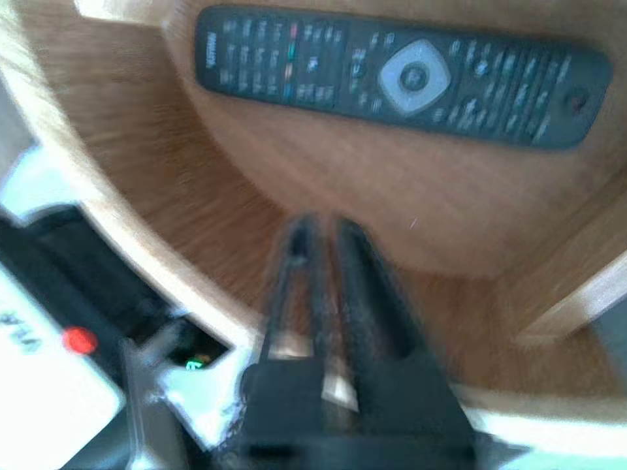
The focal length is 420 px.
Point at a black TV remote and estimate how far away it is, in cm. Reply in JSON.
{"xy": [503, 89], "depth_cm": 19.5}
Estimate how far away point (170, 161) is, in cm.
24.2
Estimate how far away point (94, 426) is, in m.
0.31
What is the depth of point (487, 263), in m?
0.24
